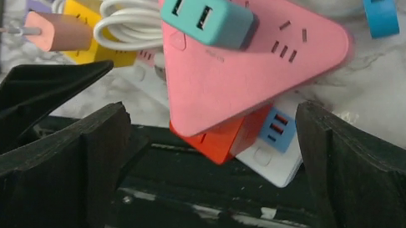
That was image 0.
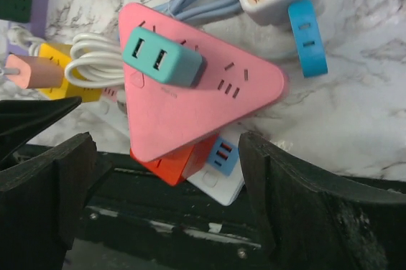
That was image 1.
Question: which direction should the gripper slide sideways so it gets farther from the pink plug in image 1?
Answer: Right

